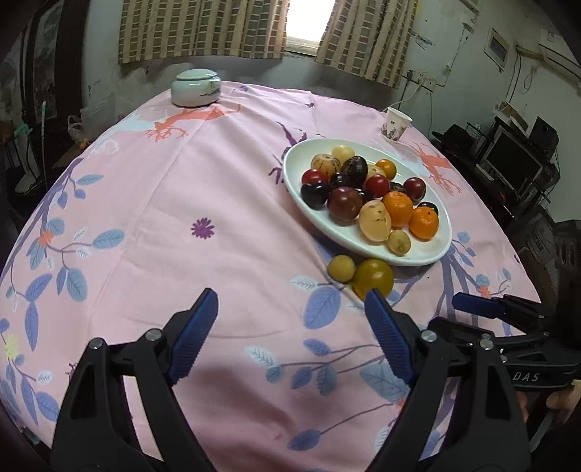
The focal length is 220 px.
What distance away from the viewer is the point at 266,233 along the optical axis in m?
0.233

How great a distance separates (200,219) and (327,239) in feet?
0.453

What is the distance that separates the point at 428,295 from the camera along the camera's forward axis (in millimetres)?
215

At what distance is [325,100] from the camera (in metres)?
0.630

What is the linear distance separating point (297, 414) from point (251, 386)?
0.040m

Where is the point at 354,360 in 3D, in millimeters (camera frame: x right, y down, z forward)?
(53, 107, 156)

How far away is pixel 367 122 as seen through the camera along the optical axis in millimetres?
576

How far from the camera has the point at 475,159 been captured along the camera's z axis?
0.973 metres

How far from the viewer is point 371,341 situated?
17.0 cm

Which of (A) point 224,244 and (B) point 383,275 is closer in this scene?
(B) point 383,275

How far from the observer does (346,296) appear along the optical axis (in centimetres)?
19.8

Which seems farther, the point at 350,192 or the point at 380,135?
the point at 380,135

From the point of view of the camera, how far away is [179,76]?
40.8 centimetres

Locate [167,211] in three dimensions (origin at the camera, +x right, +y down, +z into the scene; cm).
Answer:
(-13.9, -2.1, 22.5)

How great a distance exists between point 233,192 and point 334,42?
3.352ft

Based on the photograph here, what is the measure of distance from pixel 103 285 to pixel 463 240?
1.617ft

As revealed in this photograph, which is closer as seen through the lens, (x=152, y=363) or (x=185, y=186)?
(x=152, y=363)

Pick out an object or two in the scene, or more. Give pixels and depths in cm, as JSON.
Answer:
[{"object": "larger olive-yellow fruit", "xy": [373, 277], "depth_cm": 18.2}, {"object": "lidded ceramic jar", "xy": [196, 88], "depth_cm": 42.1}, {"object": "pink floral cloth", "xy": [217, 181], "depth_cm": 27.4}, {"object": "small yellow-green fruit", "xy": [340, 268], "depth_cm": 19.6}, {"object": "white oval plate", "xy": [431, 244], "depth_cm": 25.6}, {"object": "paper cup", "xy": [396, 123], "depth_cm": 46.8}]
